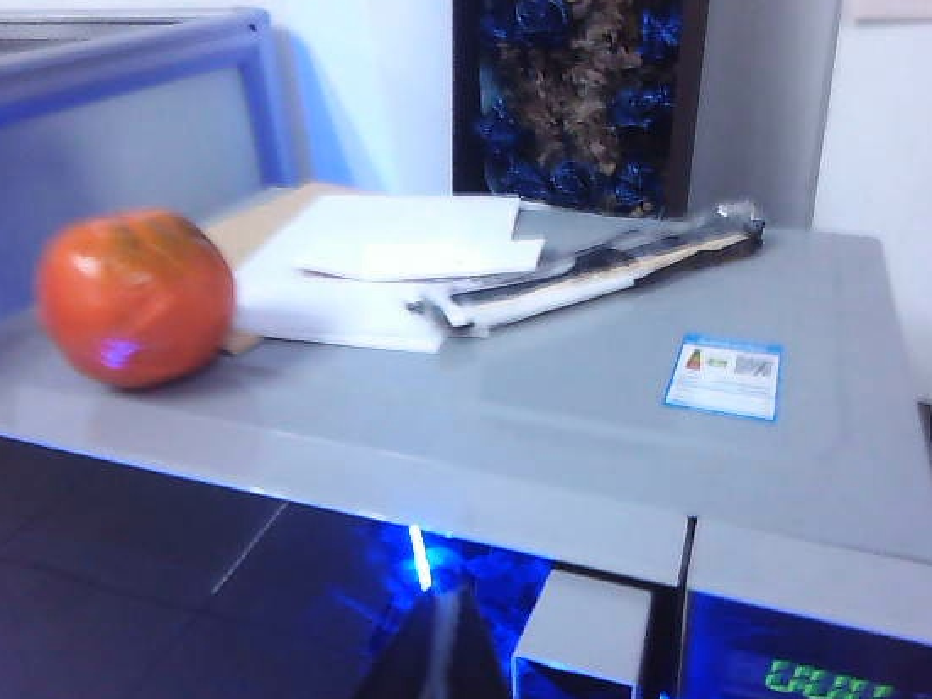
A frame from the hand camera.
the microwave near 643,401 forward distance from tips along the gripper's axis:
18.8 cm
the microwave near 643,401 offset from gripper (L/R):
Right by 5.7 cm
